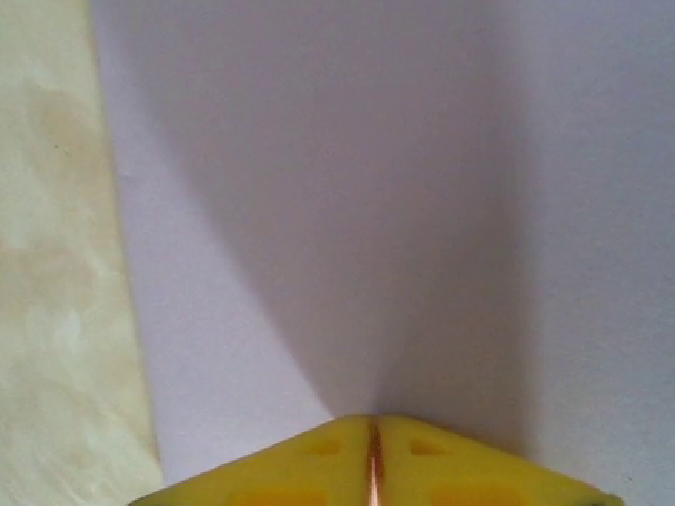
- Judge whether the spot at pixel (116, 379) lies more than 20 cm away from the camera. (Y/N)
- N
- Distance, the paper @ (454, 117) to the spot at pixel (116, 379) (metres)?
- roughly 0.094 m
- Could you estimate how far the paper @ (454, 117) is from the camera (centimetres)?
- Close to 7.2 cm.
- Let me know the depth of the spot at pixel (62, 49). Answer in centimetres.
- Depth: 10.8 cm.
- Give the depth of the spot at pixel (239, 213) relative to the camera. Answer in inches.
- About 3.8 in.
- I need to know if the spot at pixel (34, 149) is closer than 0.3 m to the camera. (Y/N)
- Y
